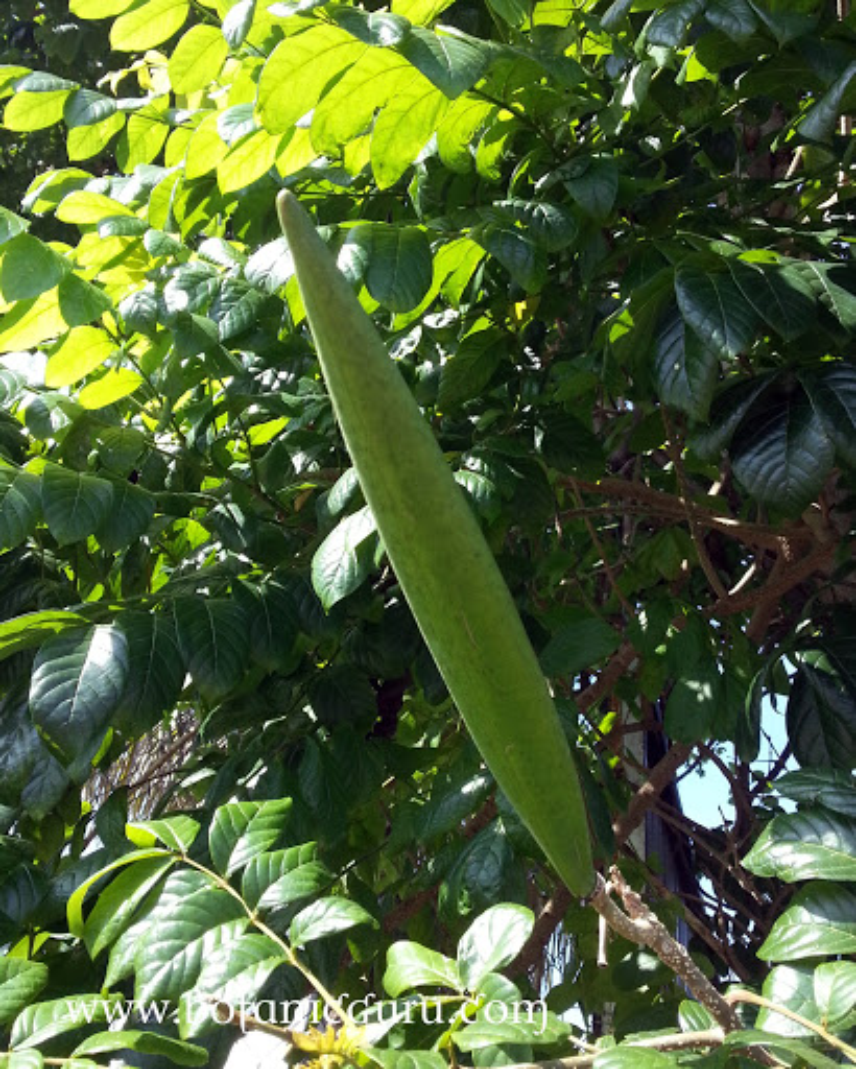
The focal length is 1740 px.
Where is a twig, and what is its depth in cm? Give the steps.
Position in the image: (660, 944)
Opposite edges: (598, 880), (738, 1028)
Span in the image = sqrt((738 - 598)**2 + (1028 - 880)**2) = 204 px
True span ~ 7.8 cm
Distance = focal length * true span / span in the image = 1740 * 7.8 / 204 = 66.5 cm
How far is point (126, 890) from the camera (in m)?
0.88
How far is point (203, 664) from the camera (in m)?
1.03
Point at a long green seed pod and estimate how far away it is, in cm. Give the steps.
Position in the image: (441, 560)
Opposite edges: (284, 191), (585, 892)
Span in the image = sqrt((585 - 284)**2 + (892 - 191)**2) = 763 px
True span ~ 27.0 cm
Distance = focal length * true span / span in the image = 1740 * 27.0 / 763 = 61.6 cm
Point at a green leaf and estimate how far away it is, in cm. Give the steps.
Position in the image: (78, 687)
Opposite edges: (61, 756), (99, 625)
Span in the image = sqrt((99 - 61)**2 + (756 - 625)**2) = 136 px
True span ~ 7.6 cm
Distance = focal length * true span / span in the image = 1740 * 7.6 / 136 = 97.2 cm
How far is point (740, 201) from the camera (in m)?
1.26
